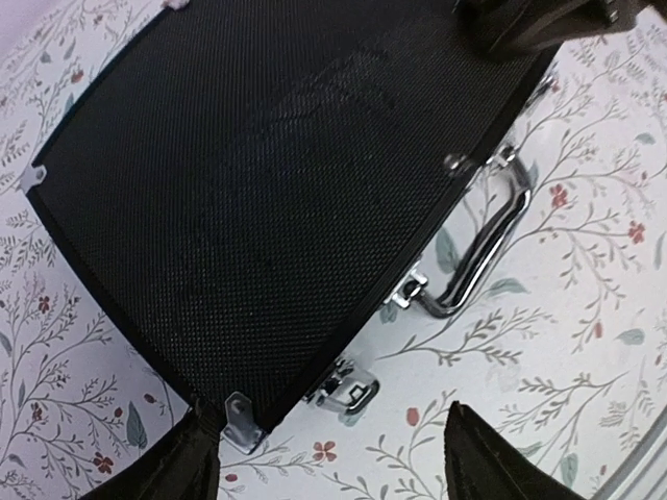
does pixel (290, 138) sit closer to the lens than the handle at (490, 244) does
Yep

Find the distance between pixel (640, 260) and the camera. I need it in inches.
7.2 in

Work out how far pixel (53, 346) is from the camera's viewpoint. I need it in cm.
20.2 cm

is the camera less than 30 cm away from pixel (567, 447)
Yep

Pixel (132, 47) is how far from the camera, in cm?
16.4 cm

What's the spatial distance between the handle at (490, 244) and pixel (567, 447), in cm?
14.6 cm

